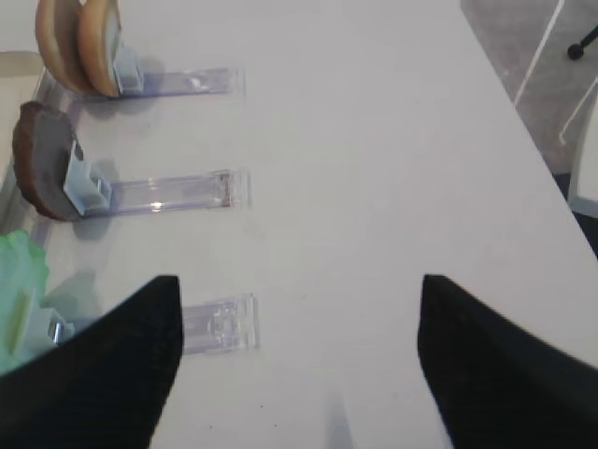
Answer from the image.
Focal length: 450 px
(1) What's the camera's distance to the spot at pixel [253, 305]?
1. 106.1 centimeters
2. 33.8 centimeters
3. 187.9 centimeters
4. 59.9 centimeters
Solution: 2
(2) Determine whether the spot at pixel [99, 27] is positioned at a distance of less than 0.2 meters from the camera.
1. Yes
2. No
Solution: 2
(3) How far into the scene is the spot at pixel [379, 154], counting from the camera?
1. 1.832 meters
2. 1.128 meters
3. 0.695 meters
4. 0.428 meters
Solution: 4
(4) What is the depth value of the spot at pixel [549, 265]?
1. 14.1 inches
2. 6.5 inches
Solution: 1
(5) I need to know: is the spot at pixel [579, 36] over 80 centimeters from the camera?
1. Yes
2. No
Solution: 1
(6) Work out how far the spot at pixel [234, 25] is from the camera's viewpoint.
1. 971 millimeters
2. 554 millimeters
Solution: 2
